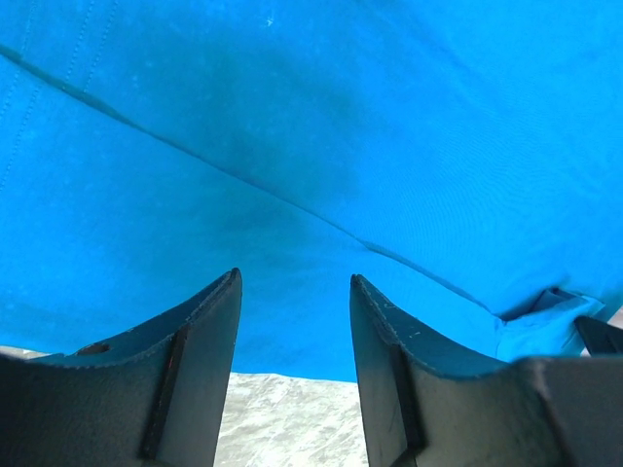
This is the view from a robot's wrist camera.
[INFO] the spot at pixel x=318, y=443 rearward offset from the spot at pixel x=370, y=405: 9.4 inches.
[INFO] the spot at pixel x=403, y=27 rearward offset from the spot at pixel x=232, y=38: 1.1 inches.
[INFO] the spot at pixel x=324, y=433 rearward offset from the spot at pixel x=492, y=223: 2.0 inches.
